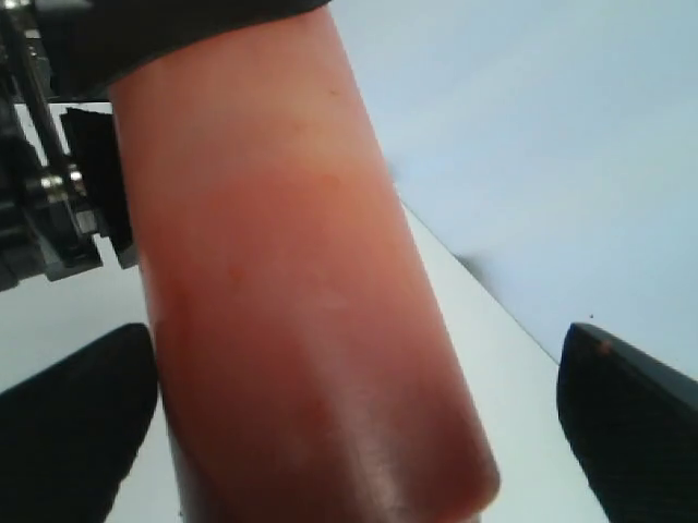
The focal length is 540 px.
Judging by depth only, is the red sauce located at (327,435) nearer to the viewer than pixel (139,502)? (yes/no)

yes

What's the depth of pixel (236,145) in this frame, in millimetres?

104 millimetres

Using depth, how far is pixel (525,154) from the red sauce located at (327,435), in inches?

17.2 inches

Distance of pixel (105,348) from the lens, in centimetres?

10.5 centimetres

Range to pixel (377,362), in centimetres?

9.4 centimetres

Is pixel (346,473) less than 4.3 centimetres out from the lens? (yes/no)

no

